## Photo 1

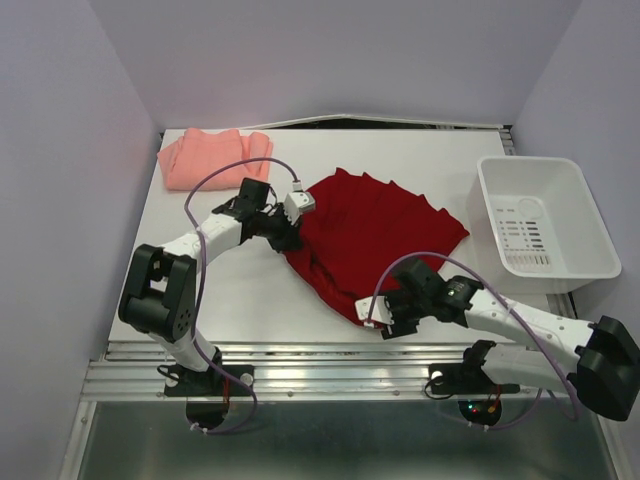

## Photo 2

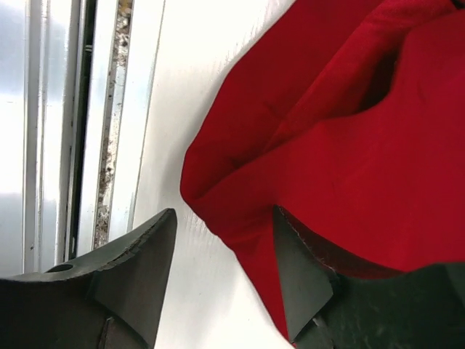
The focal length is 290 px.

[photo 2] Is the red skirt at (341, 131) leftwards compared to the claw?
no

